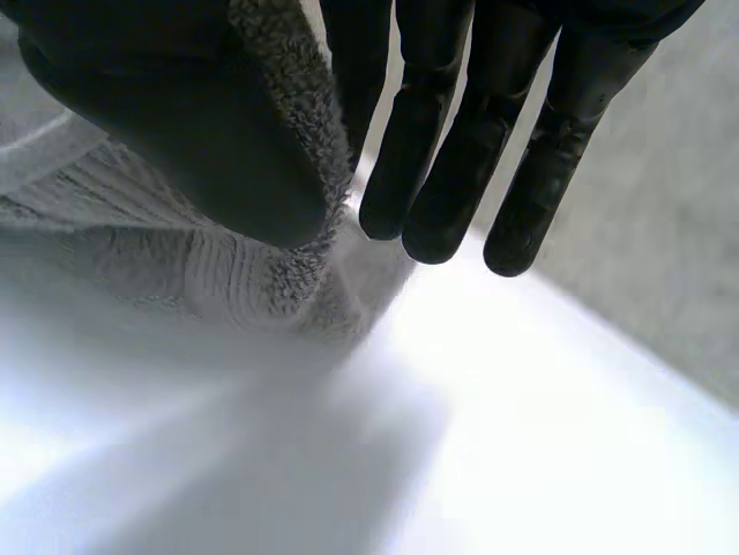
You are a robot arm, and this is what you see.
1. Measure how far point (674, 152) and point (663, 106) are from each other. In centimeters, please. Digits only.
5.4
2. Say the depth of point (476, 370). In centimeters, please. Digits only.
30.8
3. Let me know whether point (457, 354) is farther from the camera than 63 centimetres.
no
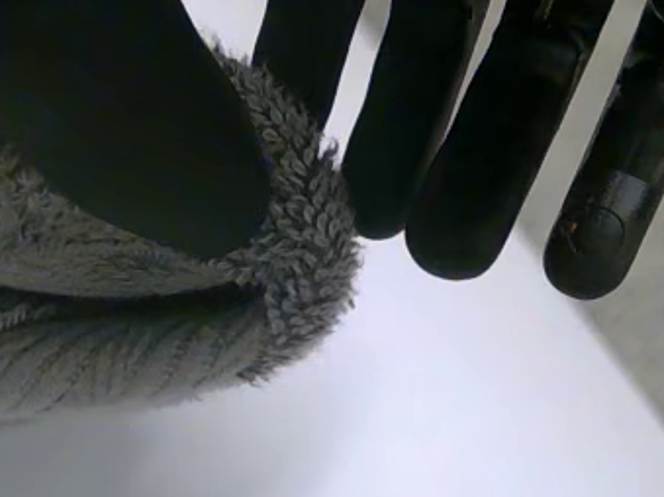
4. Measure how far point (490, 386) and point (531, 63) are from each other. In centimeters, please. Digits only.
39.6
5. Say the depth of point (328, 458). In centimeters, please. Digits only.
35.6
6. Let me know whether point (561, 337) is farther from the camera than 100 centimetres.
no
